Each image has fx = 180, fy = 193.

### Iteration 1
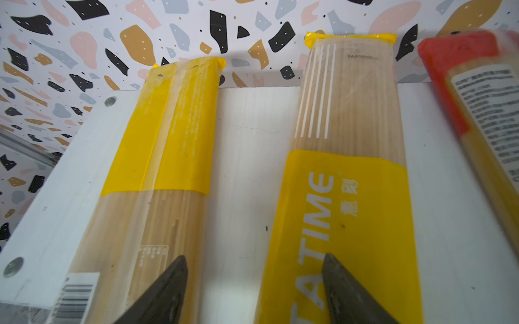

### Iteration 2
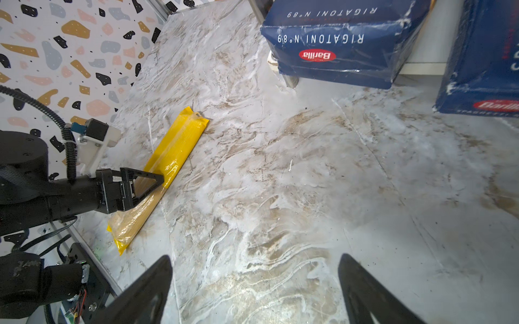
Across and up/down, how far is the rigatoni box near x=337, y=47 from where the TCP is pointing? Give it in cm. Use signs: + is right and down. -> 7.6, -10.1
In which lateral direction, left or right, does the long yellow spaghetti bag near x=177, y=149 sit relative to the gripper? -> left
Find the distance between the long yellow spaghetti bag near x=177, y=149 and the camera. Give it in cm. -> 36.9
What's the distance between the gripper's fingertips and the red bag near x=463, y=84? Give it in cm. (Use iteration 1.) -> 20.8
